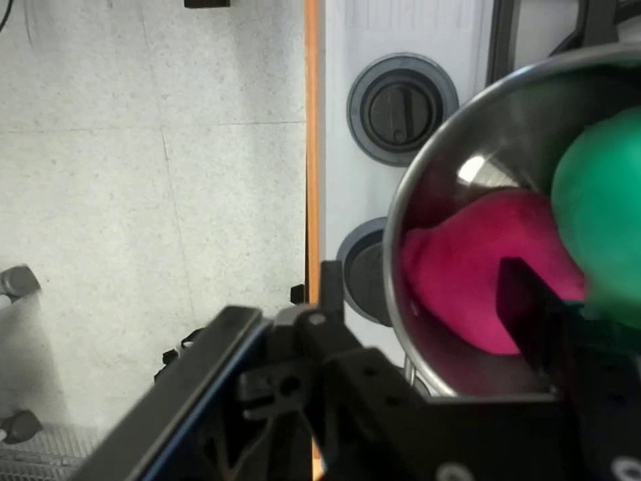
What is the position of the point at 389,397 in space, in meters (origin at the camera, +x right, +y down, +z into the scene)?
(0.012, 0.028, 0.087)

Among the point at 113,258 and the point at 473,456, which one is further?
the point at 113,258

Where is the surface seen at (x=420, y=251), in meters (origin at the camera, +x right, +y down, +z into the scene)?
(0.034, 0.004, 0.165)

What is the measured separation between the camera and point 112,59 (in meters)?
0.950

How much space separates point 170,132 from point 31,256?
0.477m

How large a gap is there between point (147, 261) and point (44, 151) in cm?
30.4

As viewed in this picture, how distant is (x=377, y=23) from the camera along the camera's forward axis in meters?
0.194

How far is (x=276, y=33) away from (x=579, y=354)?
0.852 m

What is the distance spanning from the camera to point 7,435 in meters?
1.235

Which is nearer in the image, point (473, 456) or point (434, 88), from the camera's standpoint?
point (473, 456)

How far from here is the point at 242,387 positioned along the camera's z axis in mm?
111

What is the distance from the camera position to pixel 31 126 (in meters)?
1.039

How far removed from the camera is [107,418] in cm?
128.0

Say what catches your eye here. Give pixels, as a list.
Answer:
- pot [483,168]
- pink soft toy [477,267]

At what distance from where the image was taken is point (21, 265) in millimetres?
1165

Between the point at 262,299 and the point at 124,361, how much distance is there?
0.413m

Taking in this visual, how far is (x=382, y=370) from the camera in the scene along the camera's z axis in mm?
95

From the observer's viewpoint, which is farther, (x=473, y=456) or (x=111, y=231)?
(x=111, y=231)
